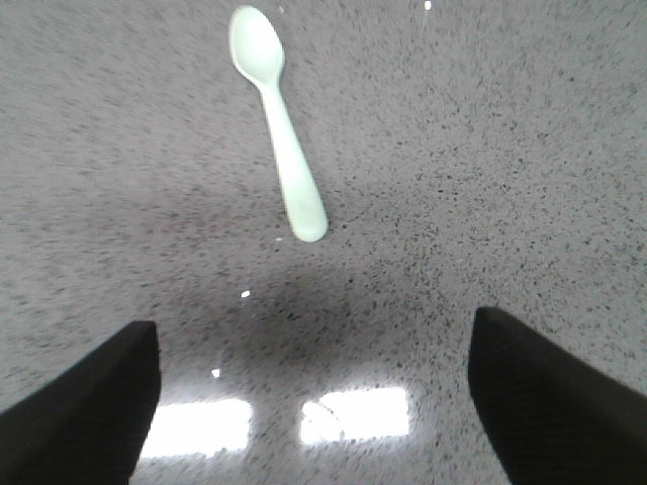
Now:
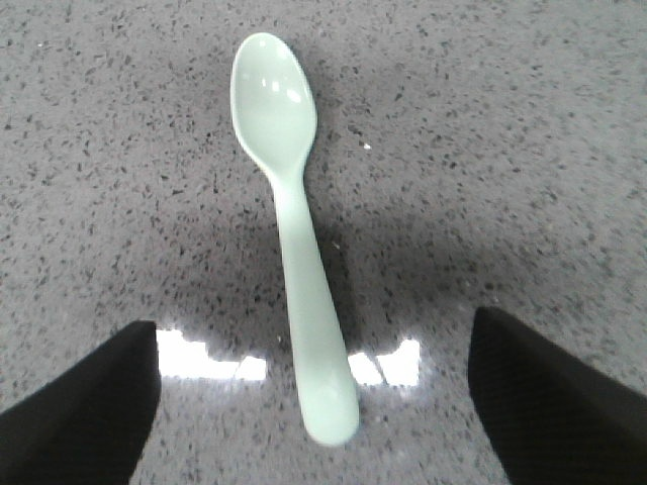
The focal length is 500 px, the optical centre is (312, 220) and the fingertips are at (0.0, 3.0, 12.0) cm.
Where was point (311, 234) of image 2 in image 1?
[290, 125]
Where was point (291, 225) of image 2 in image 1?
[275, 114]
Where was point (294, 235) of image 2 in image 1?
[279, 121]
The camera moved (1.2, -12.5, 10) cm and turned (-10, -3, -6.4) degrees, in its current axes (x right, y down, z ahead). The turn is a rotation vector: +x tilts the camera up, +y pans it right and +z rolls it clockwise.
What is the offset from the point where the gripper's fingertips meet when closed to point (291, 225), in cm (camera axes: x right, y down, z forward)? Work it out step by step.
Match in image 1: (275, 114)
Lens distortion: small
With the camera's turn undone = (275, 114) rotated by (10, 3, 6.4) degrees = (318, 17)
Parallax in y = 17 − 225 = -208 px
Pixels from centre = 17 − 220 = -203 px
Depth = (focal length × move down − pixels from centre × move ahead) ÷ parallax = (500 × (-12.5) − (-203) × 10) ÷ (-208) = (-6250 − (-2030)) ÷ (-208) = -4220 ÷ (-208) = 20.3 cm
Right of the camera = (x − centre x) × depth ÷ focal length = (291 − 312) × 20.3 ÷ 500 = -0.9 cm
Down from the camera = (y − centre y) × depth ÷ focal length = (225 − 220) × 20.3 ÷ 500 = 0.2 cm
Offset = (right, down, depth) − fingertips = (-0.9, 0.2, 20.3) − (0.0, 3.0, 12.0) = (-0.9, -2.8, 8.3) cm
Would the fingertips close on that exact spot? no
